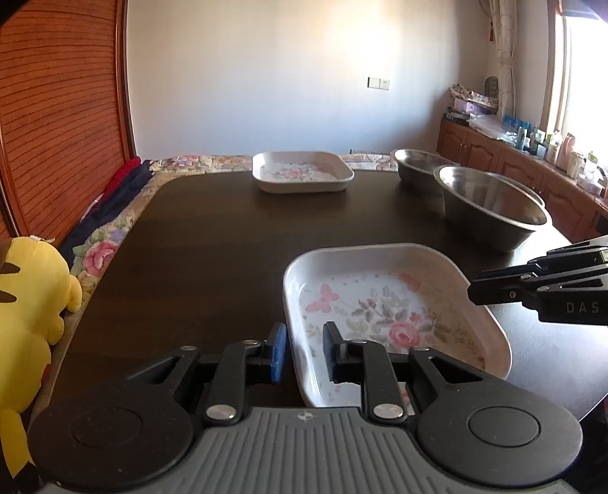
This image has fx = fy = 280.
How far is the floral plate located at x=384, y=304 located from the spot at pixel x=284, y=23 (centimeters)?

213.0

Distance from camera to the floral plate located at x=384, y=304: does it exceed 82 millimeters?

yes

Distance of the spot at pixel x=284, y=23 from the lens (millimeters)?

1443

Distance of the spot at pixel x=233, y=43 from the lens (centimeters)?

149.3

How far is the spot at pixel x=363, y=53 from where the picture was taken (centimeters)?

162.2

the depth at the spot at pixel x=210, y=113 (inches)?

70.8

